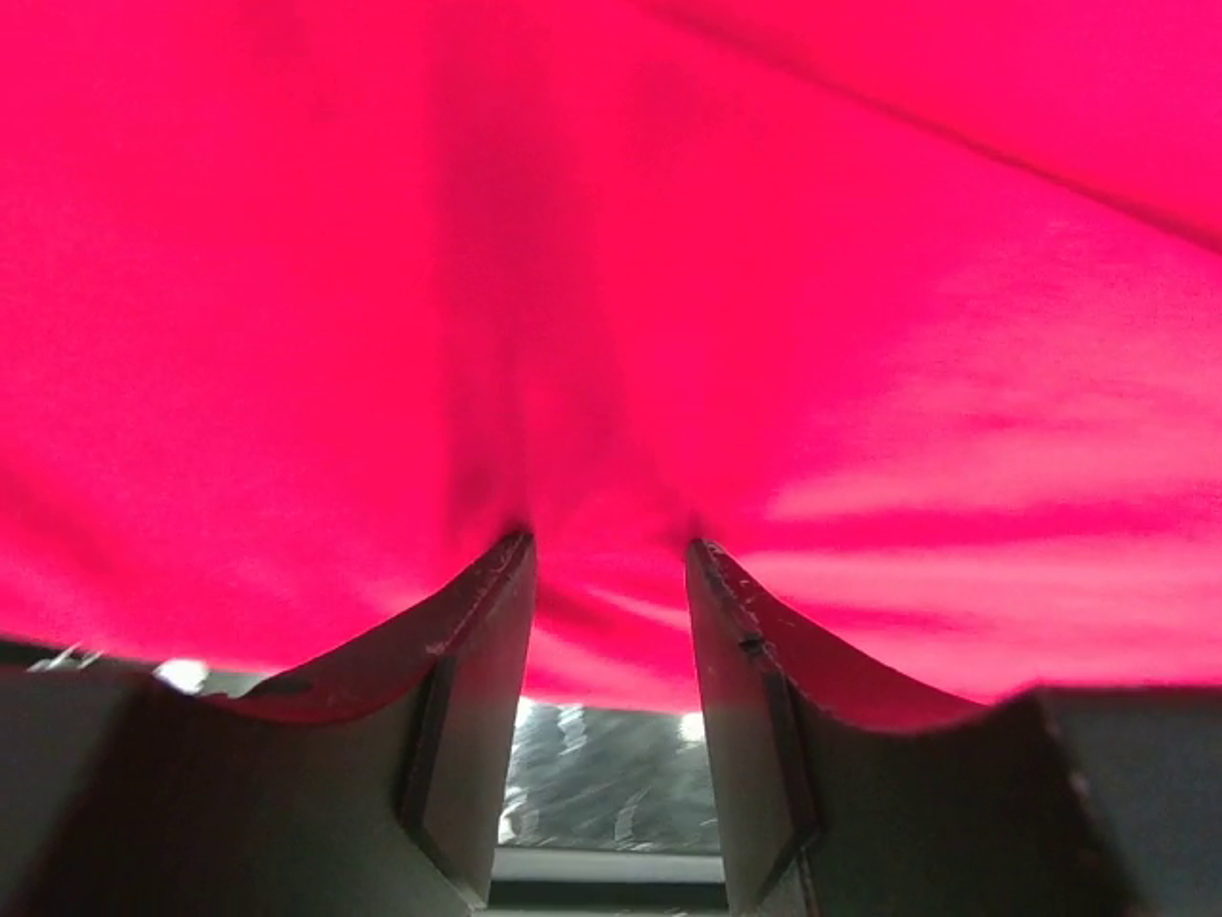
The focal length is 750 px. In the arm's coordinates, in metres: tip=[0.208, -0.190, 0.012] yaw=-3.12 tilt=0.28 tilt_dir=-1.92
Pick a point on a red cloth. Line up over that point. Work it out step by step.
Red cloth: pixel (837, 287)
Spot straight below the gripper: (603, 553)
Error right in the image ~ 0.038 m
Error up in the image ~ 0.056 m
Image right, in the arm's axes = (cos(yaw), sin(yaw)) = (cos(-3.12), sin(-3.12)) = (-1.000, -0.022)
Image up, in the arm's axes = (-sin(yaw), cos(yaw)) = (0.022, -1.000)
Move = error right * image right + error up * image up = 0.038 * (-1.000, -0.022) + 0.056 * (0.022, -1.000) = (-0.037, -0.057) m
New position = tip + move = (0.208, -0.190) + (-0.037, -0.057) = (0.171, -0.247) m
Length of the move = sqrt((-0.037)**2 + (-0.057)**2) = 0.068 m
Lined up already (within 0.02 m)? 0.068 >= 0.02, so no
